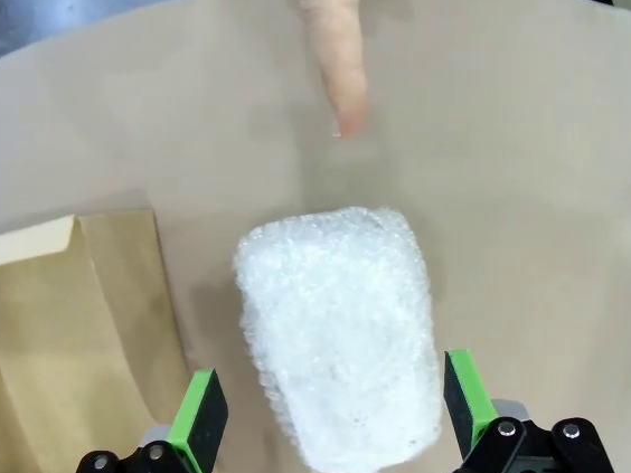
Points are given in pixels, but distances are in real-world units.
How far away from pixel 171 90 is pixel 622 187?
12.82 inches

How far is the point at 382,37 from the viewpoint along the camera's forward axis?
23.5cm

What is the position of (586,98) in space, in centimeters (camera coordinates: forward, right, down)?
(23.6, 19.4, -10.2)

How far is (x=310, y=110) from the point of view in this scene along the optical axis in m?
0.239

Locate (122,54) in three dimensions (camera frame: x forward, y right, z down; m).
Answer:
(0.236, -0.131, -0.124)

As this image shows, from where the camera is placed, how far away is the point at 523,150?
241 mm

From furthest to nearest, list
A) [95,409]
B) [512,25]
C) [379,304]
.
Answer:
[95,409] → [512,25] → [379,304]

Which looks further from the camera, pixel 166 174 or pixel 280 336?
pixel 166 174

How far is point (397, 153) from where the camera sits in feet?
0.793

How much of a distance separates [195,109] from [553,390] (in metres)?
0.324

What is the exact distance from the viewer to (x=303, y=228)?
0.184 meters

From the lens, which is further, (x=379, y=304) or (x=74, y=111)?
(x=74, y=111)

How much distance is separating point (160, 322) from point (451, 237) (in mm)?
187

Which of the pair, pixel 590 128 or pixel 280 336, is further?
pixel 590 128

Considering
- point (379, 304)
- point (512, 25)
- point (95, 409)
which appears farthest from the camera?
point (95, 409)

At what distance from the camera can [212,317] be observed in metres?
0.251

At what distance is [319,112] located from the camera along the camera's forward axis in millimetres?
240

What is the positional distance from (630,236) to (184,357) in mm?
339

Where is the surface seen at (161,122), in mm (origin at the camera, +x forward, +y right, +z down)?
(240, -98, -73)

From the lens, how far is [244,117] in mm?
240

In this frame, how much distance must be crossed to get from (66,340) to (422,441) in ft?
0.814

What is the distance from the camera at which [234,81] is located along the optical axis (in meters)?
0.238
